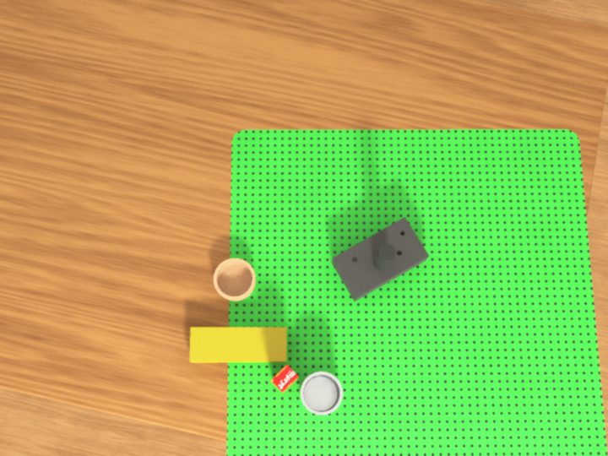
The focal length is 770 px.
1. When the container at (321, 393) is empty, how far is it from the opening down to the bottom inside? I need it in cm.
4.3
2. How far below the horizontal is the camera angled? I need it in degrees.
77
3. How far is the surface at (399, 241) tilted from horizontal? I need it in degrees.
0
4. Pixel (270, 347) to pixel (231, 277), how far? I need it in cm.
9.8
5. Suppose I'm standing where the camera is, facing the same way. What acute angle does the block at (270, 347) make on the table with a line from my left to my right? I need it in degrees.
0
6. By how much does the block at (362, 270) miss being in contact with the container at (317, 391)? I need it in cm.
9.0
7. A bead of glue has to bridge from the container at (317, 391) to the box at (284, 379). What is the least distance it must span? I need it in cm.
0.8
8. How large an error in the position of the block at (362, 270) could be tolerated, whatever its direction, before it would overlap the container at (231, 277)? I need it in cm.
9.1
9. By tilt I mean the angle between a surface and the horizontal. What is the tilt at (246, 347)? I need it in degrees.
0
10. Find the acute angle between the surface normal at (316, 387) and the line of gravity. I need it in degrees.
0
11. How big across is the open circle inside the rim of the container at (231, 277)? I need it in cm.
4.1
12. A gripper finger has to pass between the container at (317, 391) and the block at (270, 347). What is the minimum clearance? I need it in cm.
2.9
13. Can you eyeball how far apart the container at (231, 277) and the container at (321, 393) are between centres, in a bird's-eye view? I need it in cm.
16.3
